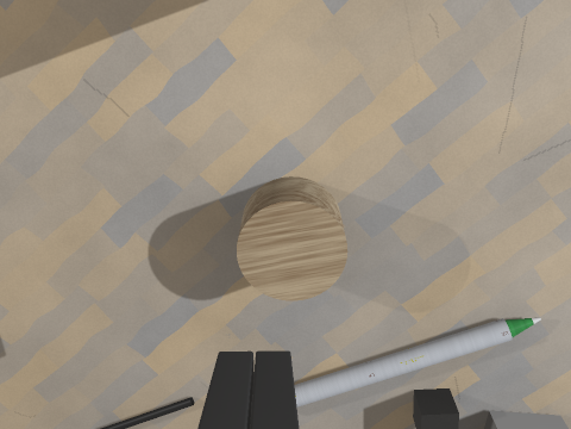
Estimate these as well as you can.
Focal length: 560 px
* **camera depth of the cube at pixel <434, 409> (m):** 0.249
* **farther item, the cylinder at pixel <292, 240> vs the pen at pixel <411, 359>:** pen
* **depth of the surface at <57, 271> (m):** 0.238
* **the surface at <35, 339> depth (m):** 0.252
